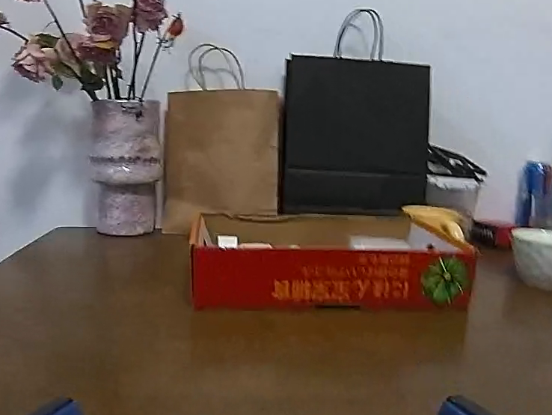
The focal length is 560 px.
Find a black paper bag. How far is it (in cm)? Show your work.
Pixel: (357, 117)
Endpoints: (284, 110), (429, 113)
Size in pixels = sqrt((429 - 284)^2 + (113 - 110)^2) = 145 px
Physical size: about 25.3 cm
Depth = focal length * physical size / size in pixels = 560 * 25.3 / 145 = 97.7 cm
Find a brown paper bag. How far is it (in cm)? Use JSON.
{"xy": [220, 134], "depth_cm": 97.8}
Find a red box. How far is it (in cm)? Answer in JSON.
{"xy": [295, 262], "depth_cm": 59.5}
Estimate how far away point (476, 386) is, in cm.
44.1
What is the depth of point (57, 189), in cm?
105.7
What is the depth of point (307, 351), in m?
0.507
